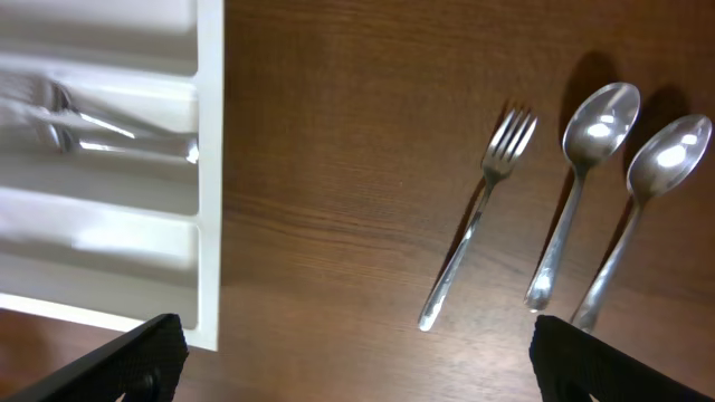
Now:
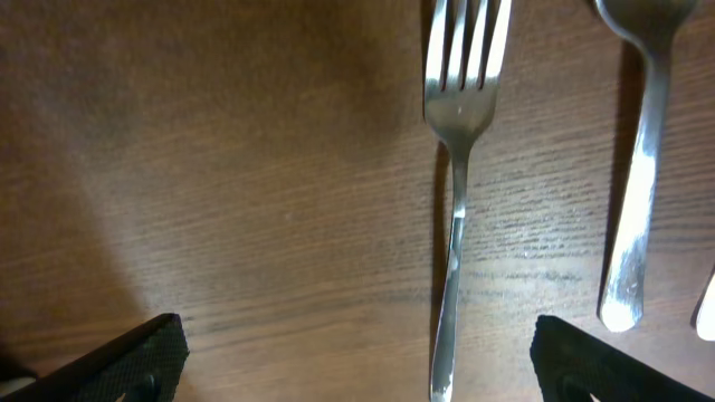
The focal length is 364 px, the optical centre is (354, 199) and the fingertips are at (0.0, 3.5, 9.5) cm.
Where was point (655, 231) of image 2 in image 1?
[562, 260]
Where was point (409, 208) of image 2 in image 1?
[457, 203]
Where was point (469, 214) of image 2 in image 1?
[483, 217]
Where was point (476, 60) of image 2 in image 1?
[510, 149]
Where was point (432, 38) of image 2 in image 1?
[497, 134]
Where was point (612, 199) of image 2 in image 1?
[547, 236]
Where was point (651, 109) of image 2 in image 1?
[572, 200]
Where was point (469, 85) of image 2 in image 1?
[504, 158]
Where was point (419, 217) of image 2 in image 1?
[459, 208]
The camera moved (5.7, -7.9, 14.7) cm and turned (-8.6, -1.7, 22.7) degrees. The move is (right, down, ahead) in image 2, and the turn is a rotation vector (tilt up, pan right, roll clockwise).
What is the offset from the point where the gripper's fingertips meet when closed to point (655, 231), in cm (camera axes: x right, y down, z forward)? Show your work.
In image 1: (562, 260)
Lens distortion: small
Corrected for the turn = (562, 260) rotated by (8.6, 1.7, -22.7) degrees = (574, 118)
Shift in y = 118 − 231 = -113 px
Pixels from centre = 118 − 199 = -81 px
Depth = (focal length × move down − pixels from centre × move ahead) ÷ shift = (364 × (-7.9) − (-81) × 14.7) ÷ (-113) = (-2875.6 − (-1190.7)) ÷ (-113) = -1684.9 ÷ (-113) = 14.9 cm
Right of the camera ≈ 12.5 cm
Down from the camera ≈ 1.3 cm
Offset = (right, down, depth) − fingertips = (12.5, 1.3, 14.9) − (0.0, 3.5, 9.5) = (12.5, -2.2, 5.4) cm
Between the fingers? no
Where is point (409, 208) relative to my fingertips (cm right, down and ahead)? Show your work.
In image 1: (457, 203)
Lens distortion: small
Corrected for the turn = (457, 203) rotated by (8.6, 1.7, -22.7) degrees = (453, 106)
Shift in y = 106 − 208 = -102 px
Pixels from centre = 106 − 199 = -93 px
Depth = (focal length × move down − pixels from centre × move ahead) ÷ shift = (364 × (-7.9) − (-93) × 14.7) ÷ (-102) = (-2875.6 − (-1367.1)) ÷ (-102) = -1508.5 ÷ (-102) = 14.8 cm
Right of the camera = (x − centre x) × depth ÷ focal length = (409 − 354) × 14.8 ÷ 364 = 2.2 cm
Down from the camera = (y − centre y) × depth ÷ focal length = (208 − 199) × 14.8 ÷ 364 = 0.4 cm
Offset = (right, down, depth) − fingertips = (2.2, 0.4, 14.8) − (0.0, 3.5, 9.5) = (2.2, -3.1, 5.3) cm
Between the fingers? no
